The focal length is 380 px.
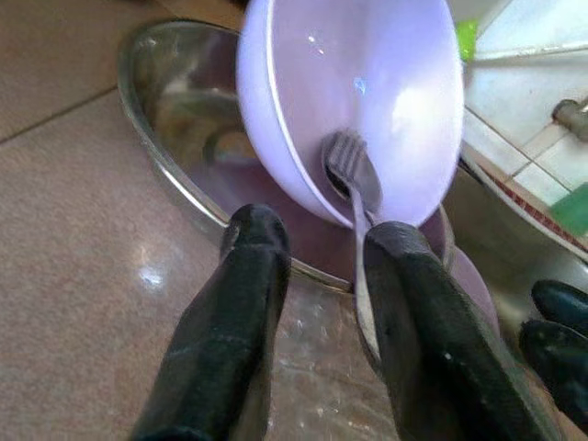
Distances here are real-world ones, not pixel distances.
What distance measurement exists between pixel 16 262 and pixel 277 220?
0.075 metres

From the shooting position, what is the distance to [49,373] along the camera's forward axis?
9.4cm

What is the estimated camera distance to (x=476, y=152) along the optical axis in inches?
20.48

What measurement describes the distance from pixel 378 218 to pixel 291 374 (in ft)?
0.334

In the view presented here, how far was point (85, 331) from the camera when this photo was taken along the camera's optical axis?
0.340 ft

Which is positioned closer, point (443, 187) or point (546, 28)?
point (443, 187)

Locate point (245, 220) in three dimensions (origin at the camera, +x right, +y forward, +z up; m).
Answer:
(-0.014, 0.103, 0.000)

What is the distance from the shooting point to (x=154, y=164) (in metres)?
0.126

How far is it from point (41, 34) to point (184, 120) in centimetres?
7.4

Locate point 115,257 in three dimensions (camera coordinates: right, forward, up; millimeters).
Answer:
(-60, 122, -12)

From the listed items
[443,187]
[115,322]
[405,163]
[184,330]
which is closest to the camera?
[184,330]

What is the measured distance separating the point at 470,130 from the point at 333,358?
0.478 meters

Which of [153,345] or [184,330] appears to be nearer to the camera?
[184,330]

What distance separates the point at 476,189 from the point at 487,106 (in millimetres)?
122

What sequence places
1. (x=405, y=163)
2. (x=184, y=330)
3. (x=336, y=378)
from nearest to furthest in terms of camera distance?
(x=184, y=330) → (x=336, y=378) → (x=405, y=163)

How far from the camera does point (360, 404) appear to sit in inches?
5.44

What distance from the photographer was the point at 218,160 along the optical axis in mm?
184

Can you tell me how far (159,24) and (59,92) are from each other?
51 mm

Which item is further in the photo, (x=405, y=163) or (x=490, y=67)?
(x=490, y=67)

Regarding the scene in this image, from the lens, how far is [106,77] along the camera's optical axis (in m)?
0.176

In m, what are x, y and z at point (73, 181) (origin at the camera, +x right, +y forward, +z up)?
(-0.079, 0.131, 0.015)

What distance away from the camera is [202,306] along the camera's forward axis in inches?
2.57

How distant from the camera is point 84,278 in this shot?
11.2cm
